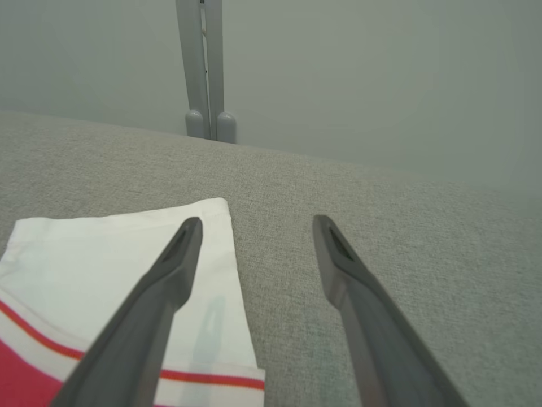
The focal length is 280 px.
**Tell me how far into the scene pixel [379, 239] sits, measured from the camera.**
205 mm

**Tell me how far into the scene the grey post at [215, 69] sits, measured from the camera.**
504 mm

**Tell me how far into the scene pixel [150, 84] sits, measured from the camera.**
531 mm

